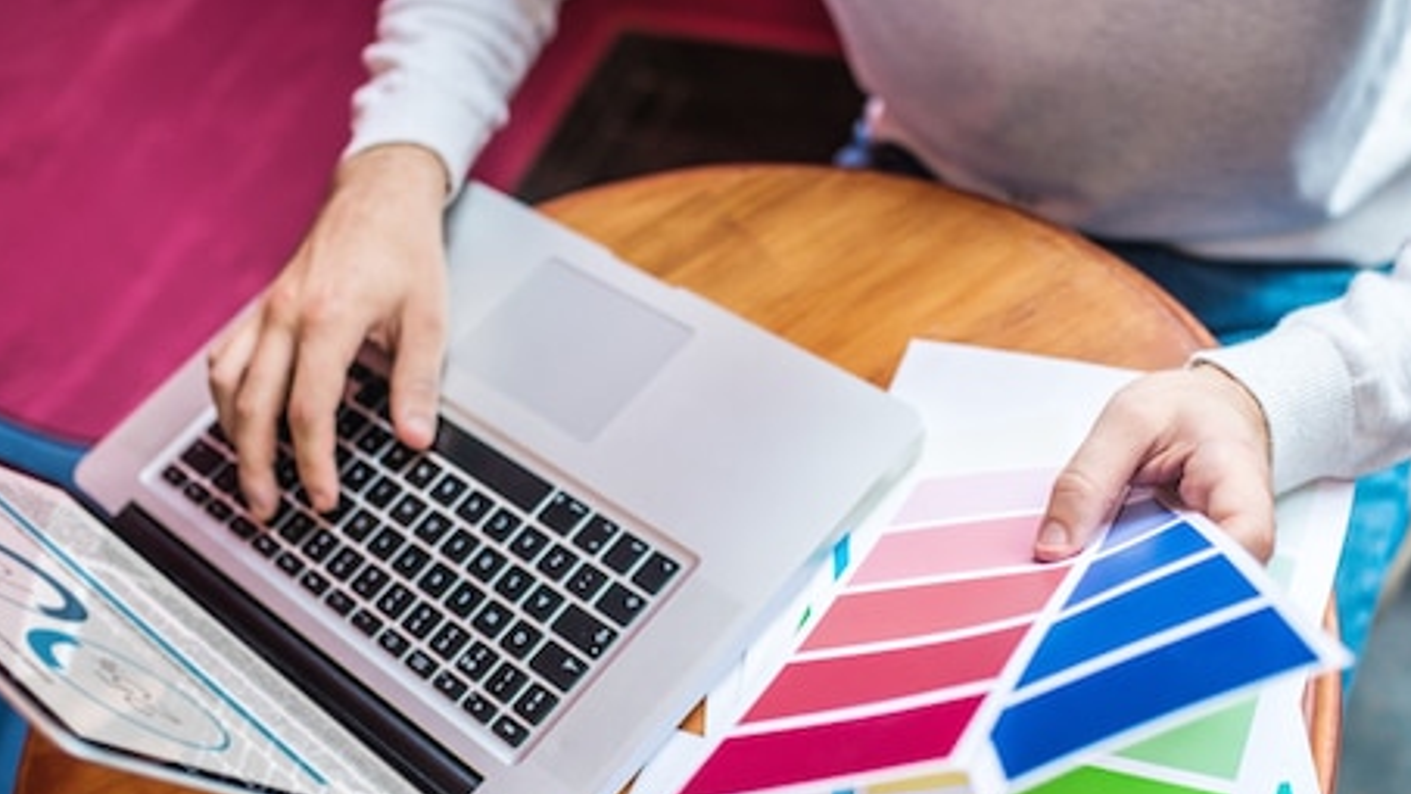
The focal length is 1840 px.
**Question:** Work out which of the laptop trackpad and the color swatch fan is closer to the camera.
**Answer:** The color swatch fan is the nearer one.

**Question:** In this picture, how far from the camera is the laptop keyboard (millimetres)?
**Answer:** Maybe 1022 mm.

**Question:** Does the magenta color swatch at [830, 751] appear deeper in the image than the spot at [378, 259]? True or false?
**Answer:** false

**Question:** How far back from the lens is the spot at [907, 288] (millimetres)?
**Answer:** The camera is 1151 mm from the spot at [907, 288].

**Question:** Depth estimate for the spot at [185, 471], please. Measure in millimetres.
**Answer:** Around 1116 mm.

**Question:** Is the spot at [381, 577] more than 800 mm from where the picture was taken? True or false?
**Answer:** true

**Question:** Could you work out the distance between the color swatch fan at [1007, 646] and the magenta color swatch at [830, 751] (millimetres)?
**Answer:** Roughly 97 mm in a straight line.

